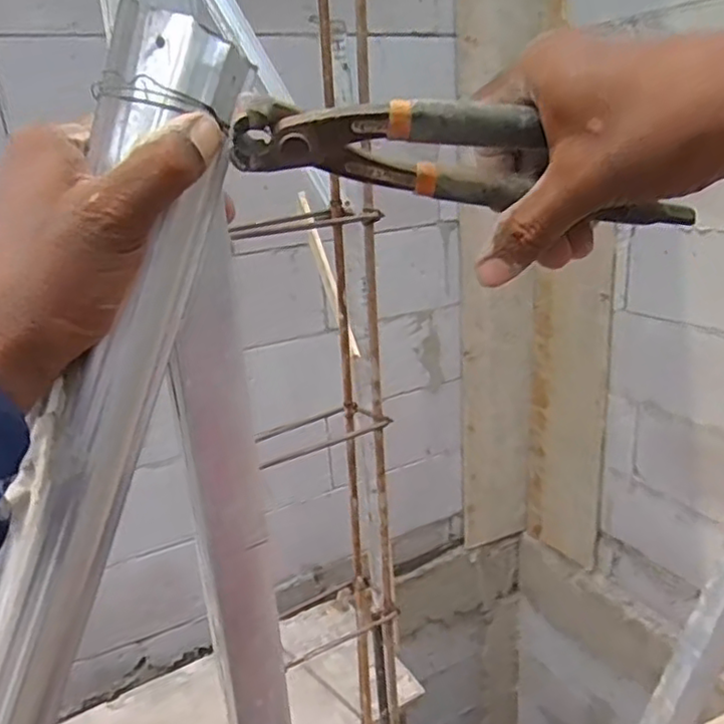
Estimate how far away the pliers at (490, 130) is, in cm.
29.0
